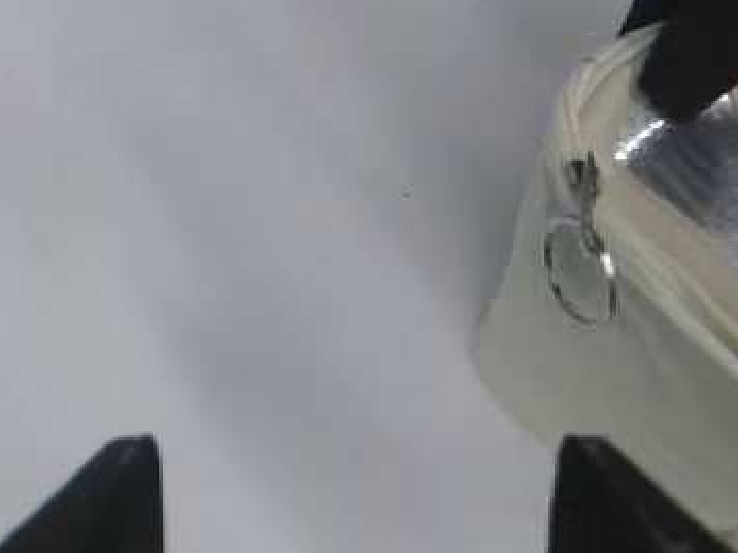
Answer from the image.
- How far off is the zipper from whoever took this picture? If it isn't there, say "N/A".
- About 0.249 m
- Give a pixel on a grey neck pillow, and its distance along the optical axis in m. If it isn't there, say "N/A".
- N/A
